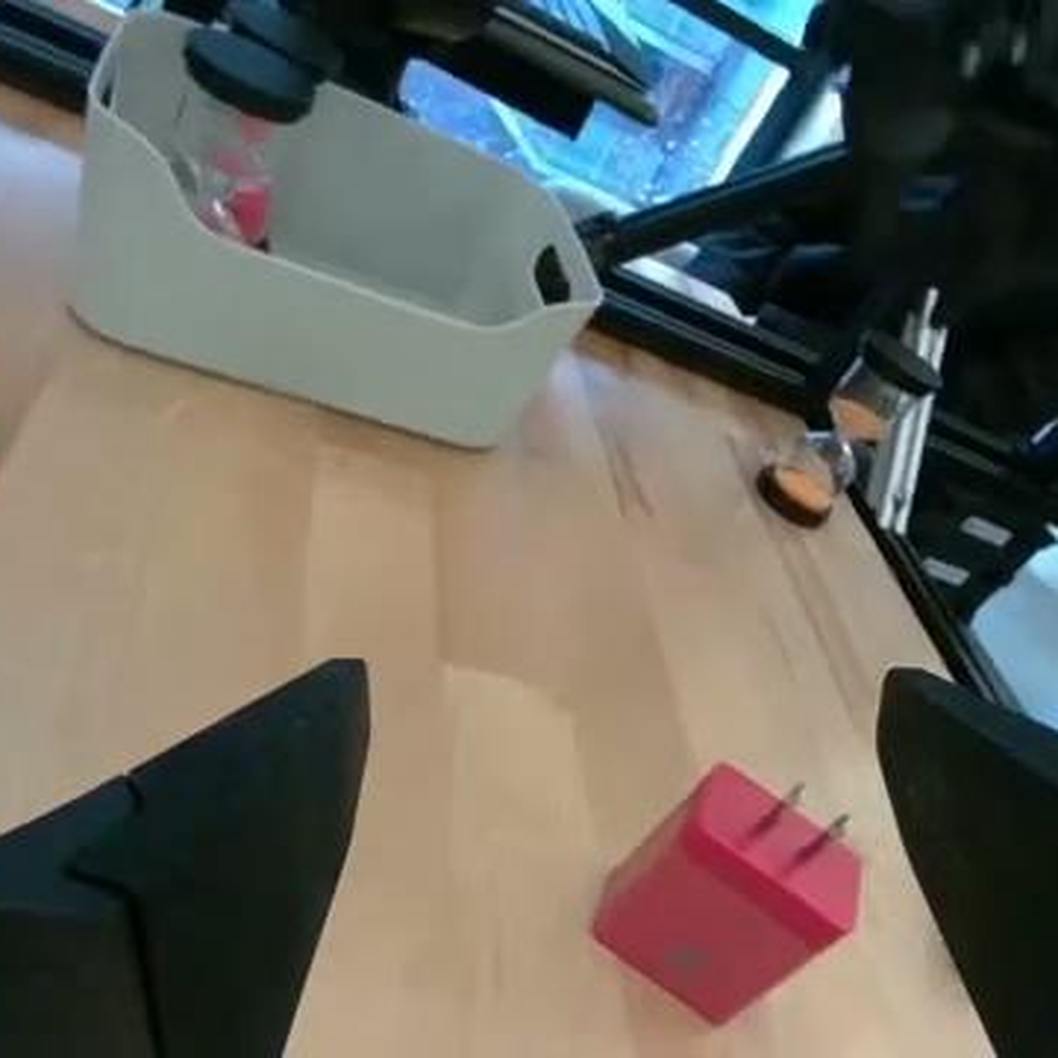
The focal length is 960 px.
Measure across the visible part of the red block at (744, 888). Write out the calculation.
Real size ≈ 6.1 cm
Endpoints: (657, 982), (811, 817)
Size in pixels = sqrt((811 - 657)^2 + (982 - 817)^2) = 226 px
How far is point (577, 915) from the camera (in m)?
0.261
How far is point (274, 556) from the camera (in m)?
0.307
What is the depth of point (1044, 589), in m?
3.159
